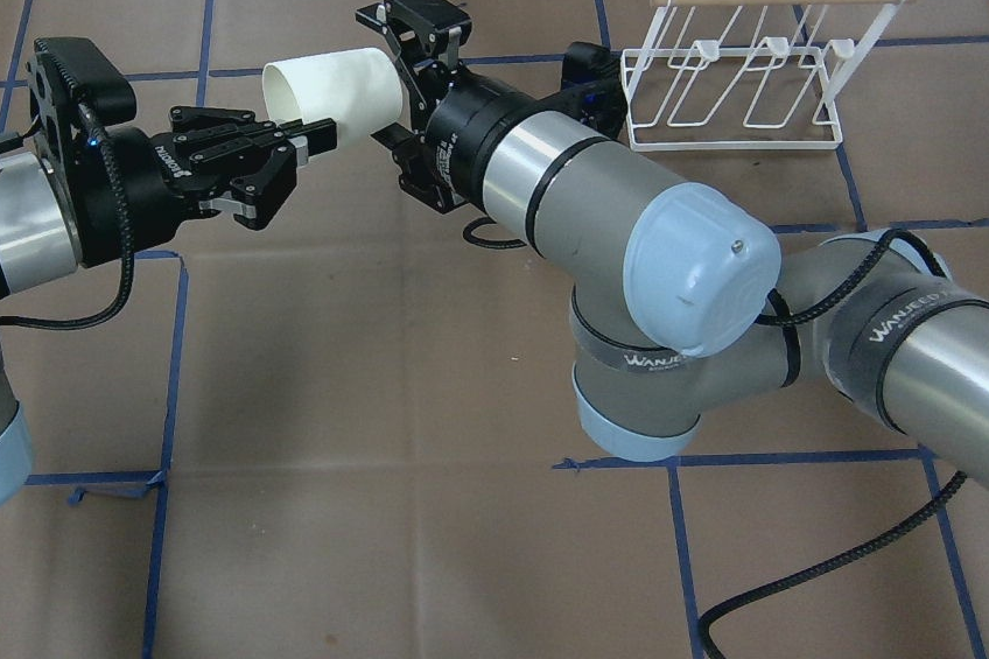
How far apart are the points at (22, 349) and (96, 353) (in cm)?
7.9
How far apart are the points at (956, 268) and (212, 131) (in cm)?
77.0
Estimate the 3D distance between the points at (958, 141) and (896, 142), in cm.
6.7
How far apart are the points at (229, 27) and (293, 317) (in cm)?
40.3
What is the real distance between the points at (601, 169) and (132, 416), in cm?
58.6
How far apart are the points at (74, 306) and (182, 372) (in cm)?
14.6
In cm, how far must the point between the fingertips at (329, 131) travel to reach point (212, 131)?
8.2
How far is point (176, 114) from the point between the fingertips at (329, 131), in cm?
10.3
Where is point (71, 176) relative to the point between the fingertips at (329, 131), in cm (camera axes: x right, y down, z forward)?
-13.0, 4.4, -12.3
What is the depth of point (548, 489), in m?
0.771
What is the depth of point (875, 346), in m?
0.419
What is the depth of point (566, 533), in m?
0.756
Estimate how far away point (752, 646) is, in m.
0.711
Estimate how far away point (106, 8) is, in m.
1.046
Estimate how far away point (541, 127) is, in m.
0.455
